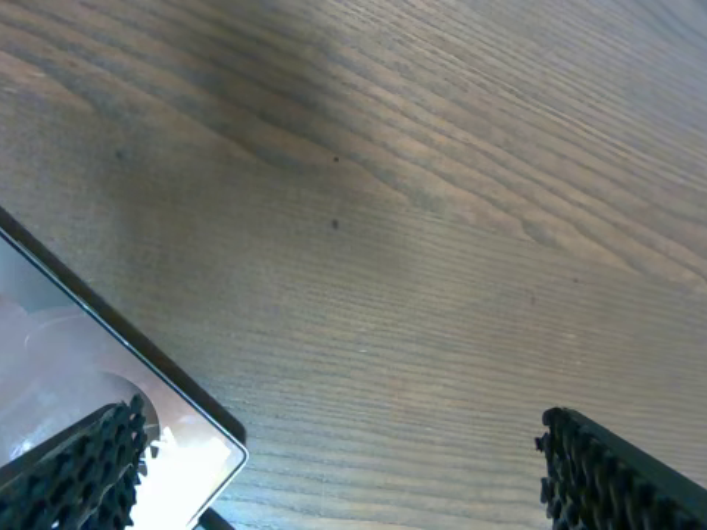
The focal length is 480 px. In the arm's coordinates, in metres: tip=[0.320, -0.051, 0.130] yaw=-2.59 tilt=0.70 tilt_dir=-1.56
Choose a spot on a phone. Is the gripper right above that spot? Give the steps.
Phone: pixel (8, 359)
Where the gripper would land: (231, 373)
Gap right in the image ≈ -0.088 m
Gap up in the image ≈ 0.008 m
Image right, in the arm's axes = (cos(yaw), sin(yaw)) = (cos(-2.59), sin(-2.59)) = (-0.852, -0.524)
Image up, in the arm's axes = (-sin(yaw), cos(yaw)) = (0.524, -0.852)
Move = gap right · image right + gap up · image up = -0.088 · (-0.852, -0.524) + 0.008 · (0.524, -0.852) = (0.079, 0.039) m
Target = tip + move = (0.320, -0.051) + (0.079, 0.039) = (0.399, -0.012) m
Distance to move = √(0.079² + 0.039²) = 0.088 m
Lined up (within 0.02 m)? 0.088 ≥ 0.02, so no
